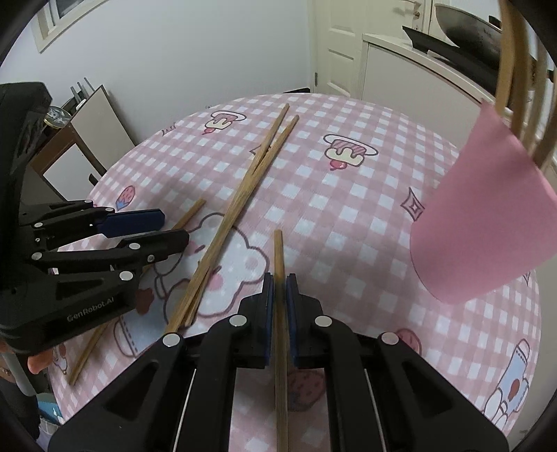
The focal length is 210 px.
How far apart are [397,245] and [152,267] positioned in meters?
0.181

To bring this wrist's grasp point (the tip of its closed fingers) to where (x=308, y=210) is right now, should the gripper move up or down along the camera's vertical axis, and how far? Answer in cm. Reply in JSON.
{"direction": "up", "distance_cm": 4.8}

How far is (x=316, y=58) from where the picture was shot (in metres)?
1.138

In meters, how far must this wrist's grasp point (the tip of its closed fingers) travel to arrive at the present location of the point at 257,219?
0.051

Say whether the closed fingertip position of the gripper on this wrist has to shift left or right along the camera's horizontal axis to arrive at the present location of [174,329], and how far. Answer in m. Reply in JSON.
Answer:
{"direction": "left", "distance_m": 0.068}

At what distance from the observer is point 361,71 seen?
38.5cm

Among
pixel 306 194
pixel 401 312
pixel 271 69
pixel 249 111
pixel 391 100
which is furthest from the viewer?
pixel 271 69

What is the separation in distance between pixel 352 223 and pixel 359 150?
0.272 ft

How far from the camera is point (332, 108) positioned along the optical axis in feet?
0.746

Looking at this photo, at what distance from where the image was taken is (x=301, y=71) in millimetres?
1283

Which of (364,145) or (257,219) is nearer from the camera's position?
(257,219)

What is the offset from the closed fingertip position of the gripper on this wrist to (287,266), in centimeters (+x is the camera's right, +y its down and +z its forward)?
(0.5, -1.1, 0.6)

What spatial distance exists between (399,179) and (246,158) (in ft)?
0.456

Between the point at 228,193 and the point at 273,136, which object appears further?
the point at 273,136

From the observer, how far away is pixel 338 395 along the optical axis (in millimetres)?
44

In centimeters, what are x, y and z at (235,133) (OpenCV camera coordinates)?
(-4.5, -10.1, 21.4)

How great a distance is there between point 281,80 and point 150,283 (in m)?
1.618

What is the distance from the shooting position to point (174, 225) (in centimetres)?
16.1

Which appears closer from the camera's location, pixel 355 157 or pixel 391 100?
pixel 355 157

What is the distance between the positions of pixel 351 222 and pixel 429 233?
0.185 ft

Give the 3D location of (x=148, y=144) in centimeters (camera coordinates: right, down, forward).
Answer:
(-16.9, -10.8, 23.1)

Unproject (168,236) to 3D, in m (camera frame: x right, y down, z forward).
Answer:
(-0.073, 0.006, 0.131)

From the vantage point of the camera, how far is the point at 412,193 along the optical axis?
155 mm

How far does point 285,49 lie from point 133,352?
163.6 centimetres

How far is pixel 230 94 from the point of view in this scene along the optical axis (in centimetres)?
126.4

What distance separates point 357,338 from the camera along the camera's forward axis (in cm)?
7.2

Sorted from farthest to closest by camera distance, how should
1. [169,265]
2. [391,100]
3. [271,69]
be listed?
[271,69] > [391,100] > [169,265]
